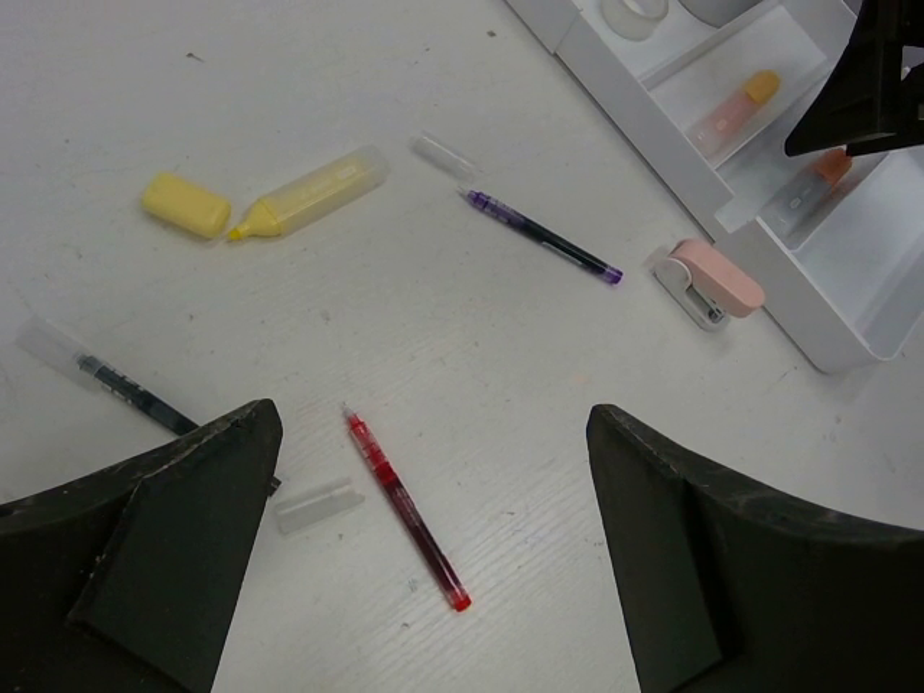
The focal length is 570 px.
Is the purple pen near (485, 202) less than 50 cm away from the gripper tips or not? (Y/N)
Y
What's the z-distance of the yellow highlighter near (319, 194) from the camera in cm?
In camera coordinates, the yellow highlighter near (319, 194) has a depth of 32.6 cm.
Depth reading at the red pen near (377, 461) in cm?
From the lens, the red pen near (377, 461) is about 29.8 cm away.
